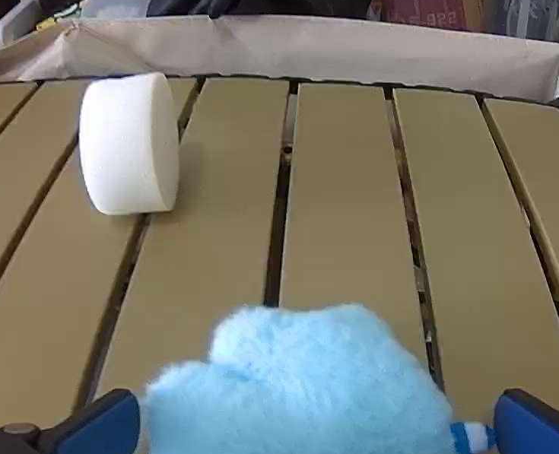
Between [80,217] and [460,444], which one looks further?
[80,217]

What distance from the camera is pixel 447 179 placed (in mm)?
278

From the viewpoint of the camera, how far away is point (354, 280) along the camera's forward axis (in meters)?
0.224

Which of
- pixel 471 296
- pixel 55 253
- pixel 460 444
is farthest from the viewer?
pixel 55 253

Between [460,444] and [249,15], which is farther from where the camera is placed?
[249,15]

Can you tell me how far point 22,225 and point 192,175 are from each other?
8.8 cm

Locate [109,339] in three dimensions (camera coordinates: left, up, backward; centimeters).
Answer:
(6.5, -4.2, -20.7)

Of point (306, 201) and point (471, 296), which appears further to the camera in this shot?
point (306, 201)

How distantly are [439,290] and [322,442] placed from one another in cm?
11.2

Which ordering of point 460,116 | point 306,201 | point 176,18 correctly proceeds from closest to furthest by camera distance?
point 306,201 < point 460,116 < point 176,18

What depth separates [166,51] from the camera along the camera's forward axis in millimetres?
385

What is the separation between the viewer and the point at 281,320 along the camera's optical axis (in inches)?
6.56

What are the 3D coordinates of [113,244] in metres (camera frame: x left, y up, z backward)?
(0.073, -0.007, -0.241)

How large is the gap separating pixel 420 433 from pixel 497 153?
209 millimetres

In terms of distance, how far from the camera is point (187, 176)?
279 mm

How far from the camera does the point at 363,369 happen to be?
0.469 feet

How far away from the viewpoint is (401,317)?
209 mm

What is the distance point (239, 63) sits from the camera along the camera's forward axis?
0.385m

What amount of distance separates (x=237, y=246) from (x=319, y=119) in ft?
0.377

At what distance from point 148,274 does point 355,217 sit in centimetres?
9.5

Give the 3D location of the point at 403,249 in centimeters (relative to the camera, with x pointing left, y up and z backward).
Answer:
(-5.2, -1.0, -23.7)

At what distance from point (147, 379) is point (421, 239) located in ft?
0.429

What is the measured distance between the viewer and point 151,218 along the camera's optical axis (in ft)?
0.833
